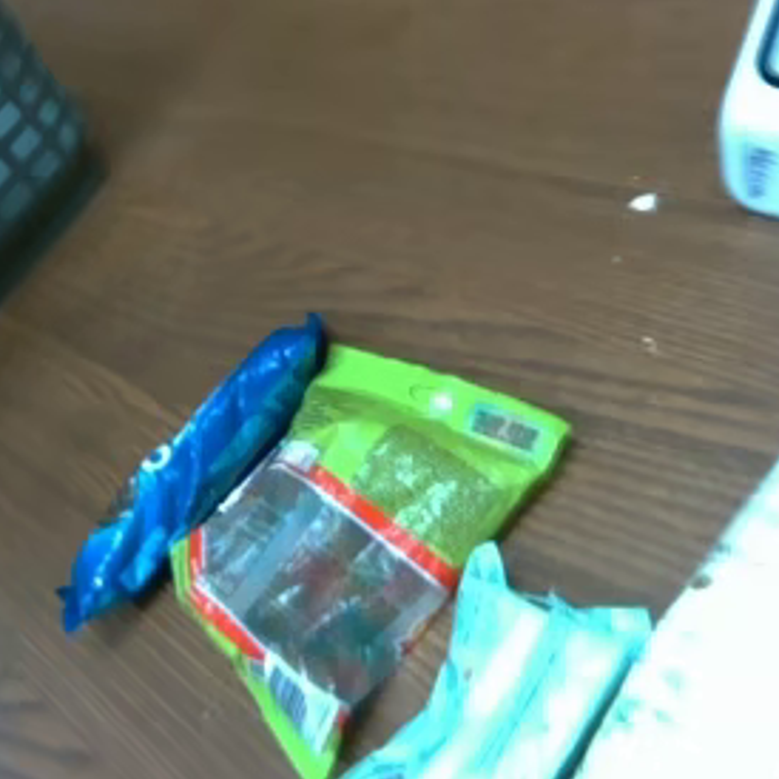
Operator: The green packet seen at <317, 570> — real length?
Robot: 16.1 centimeters
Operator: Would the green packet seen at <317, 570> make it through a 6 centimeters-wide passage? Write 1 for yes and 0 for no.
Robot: 0
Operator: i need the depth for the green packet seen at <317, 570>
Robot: 39.5 centimeters
